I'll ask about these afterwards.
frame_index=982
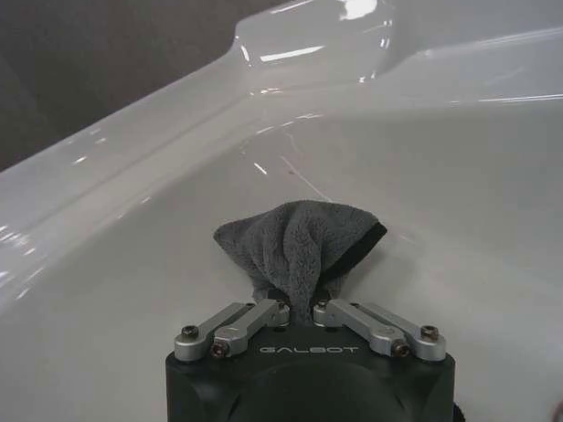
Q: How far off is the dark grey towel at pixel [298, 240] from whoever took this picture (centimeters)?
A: 20.0cm
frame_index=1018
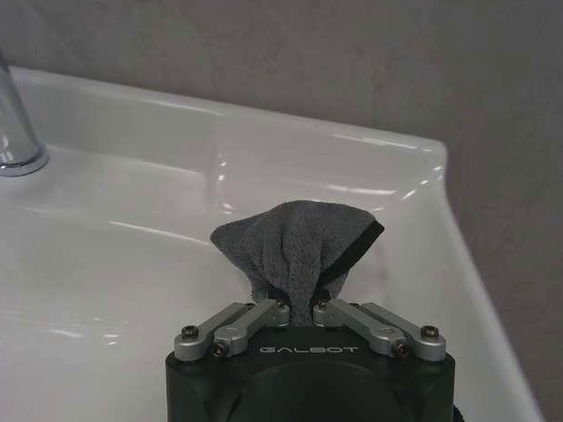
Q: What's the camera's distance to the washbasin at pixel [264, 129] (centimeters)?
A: 34.0cm
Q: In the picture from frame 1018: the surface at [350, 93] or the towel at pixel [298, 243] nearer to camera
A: the towel at pixel [298, 243]
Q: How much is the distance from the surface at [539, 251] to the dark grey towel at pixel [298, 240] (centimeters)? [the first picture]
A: 14.5cm
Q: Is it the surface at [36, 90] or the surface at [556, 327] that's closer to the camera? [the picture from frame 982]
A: the surface at [556, 327]
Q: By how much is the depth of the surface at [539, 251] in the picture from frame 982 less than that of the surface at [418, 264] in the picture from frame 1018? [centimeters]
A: 7.0cm
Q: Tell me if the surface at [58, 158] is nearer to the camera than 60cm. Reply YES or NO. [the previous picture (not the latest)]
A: YES
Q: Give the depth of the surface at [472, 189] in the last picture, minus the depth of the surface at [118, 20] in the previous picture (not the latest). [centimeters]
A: -24.2cm
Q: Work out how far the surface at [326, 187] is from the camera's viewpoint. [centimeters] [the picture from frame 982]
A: 28.8cm
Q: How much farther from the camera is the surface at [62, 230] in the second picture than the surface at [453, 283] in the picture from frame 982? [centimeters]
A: 6.3cm
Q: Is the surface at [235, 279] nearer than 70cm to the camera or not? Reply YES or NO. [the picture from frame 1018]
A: YES
